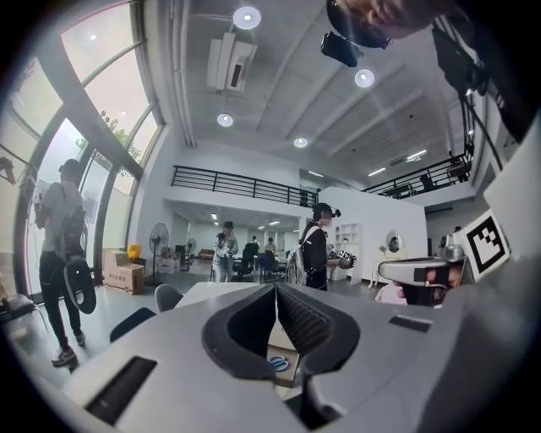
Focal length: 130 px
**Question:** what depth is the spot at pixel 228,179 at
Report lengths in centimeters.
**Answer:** 437.6 centimeters

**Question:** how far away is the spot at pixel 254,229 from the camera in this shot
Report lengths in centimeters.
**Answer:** 753.5 centimeters

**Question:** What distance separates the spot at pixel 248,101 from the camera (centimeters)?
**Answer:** 345.9 centimeters

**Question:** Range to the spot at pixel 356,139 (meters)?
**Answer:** 4.410 meters

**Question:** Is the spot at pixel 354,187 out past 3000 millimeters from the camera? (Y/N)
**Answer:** Y

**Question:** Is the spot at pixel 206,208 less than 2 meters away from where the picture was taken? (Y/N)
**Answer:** N

